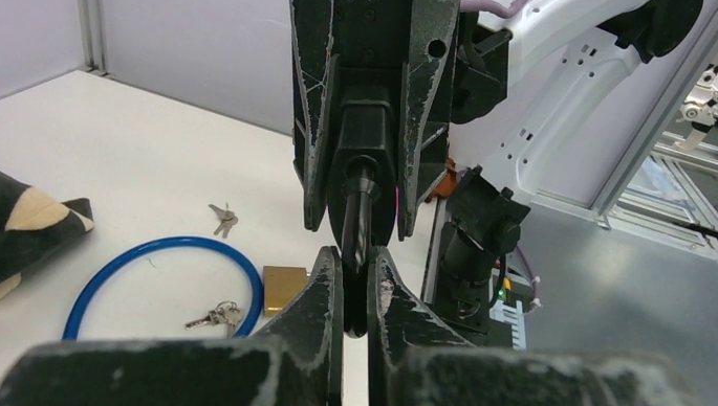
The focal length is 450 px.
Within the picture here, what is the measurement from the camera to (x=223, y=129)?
0.779 meters

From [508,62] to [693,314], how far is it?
557mm

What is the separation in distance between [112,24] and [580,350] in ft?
3.161

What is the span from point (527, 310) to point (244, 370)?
60.7 centimetres

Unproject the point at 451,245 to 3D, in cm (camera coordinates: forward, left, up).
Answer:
(57.2, -11.7, -5.3)

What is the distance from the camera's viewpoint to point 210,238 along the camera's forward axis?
56.3 cm

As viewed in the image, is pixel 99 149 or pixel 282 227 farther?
pixel 99 149

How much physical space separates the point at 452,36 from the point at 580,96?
12.75 inches

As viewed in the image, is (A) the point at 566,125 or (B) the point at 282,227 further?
(B) the point at 282,227

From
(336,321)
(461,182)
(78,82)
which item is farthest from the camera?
(78,82)

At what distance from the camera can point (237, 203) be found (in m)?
0.630

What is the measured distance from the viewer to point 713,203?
99.8 cm

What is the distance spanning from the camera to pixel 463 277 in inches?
22.50

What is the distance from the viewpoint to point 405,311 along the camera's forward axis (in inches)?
3.56

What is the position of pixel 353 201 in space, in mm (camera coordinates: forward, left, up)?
(143, 2, 1)

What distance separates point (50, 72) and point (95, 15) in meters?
0.139

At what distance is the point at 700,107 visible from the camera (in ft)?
3.840

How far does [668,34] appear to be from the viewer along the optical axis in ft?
1.375

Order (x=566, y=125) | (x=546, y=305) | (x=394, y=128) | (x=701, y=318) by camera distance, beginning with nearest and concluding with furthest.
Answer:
(x=394, y=128) < (x=566, y=125) < (x=546, y=305) < (x=701, y=318)

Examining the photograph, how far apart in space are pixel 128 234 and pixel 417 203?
0.463 metres

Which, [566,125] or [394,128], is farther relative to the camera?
[566,125]

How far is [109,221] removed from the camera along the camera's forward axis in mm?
549

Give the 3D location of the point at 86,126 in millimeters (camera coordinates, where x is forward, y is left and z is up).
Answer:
(700, 421, 119)
